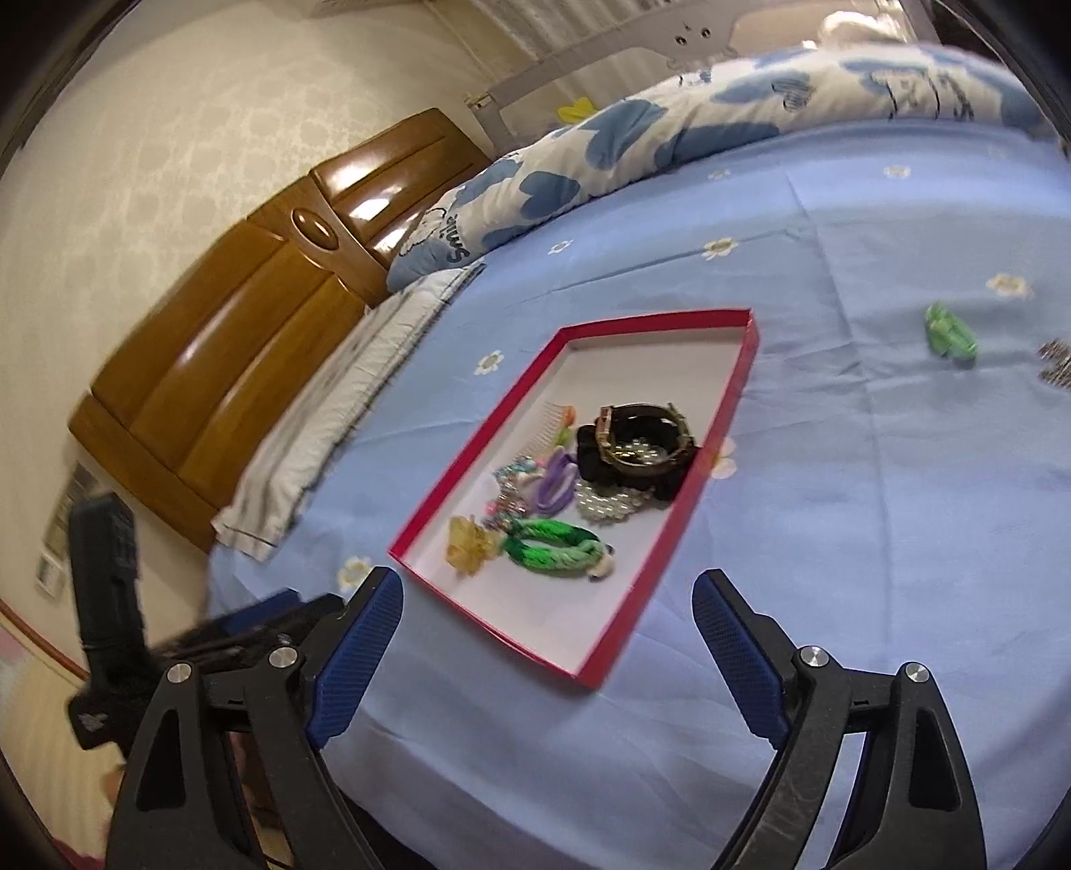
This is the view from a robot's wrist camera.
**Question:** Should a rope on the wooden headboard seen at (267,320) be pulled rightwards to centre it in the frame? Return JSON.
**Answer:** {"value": "yes"}

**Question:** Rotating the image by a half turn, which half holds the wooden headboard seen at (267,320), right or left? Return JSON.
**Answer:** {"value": "right"}

